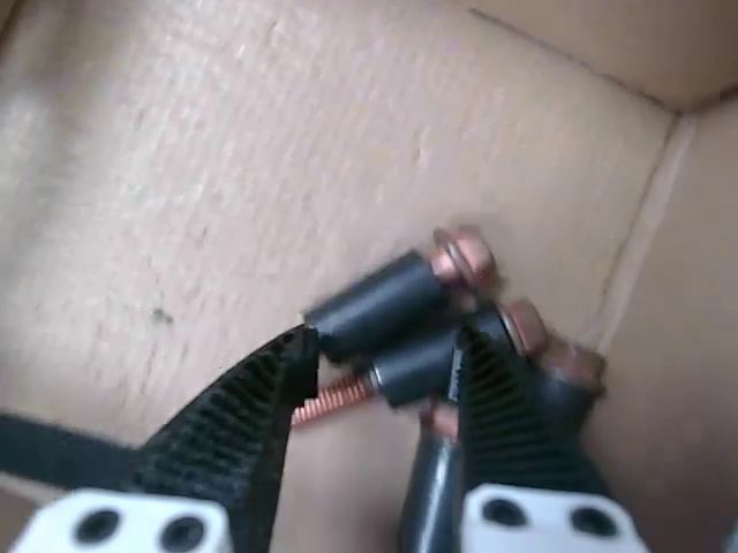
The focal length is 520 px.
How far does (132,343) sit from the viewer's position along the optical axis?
144 millimetres

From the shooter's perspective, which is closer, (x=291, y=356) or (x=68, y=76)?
(x=291, y=356)

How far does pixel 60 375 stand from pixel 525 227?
13.3 cm

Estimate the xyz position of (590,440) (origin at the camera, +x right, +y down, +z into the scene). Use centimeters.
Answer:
(6.1, 4.5, 13.9)

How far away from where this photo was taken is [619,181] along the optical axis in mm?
138

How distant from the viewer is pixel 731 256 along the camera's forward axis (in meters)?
0.12

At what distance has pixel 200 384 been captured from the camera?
145 millimetres

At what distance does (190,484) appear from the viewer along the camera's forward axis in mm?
87

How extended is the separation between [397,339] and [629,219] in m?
0.07

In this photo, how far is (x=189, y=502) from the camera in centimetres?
8.0

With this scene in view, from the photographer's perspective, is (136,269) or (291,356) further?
(136,269)

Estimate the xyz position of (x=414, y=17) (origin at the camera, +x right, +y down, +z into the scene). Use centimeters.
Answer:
(1.4, -6.7, 13.9)

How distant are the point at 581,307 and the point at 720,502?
55 millimetres

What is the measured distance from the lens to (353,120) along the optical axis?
14.0 cm

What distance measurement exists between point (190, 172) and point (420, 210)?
6.3cm

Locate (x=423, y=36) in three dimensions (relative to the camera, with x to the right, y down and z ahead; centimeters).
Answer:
(1.7, -6.2, 13.9)

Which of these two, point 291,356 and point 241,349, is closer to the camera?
point 291,356

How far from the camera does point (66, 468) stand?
0.14m

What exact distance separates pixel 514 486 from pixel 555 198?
0.08 meters

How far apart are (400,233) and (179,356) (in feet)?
0.23

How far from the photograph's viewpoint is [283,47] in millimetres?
139
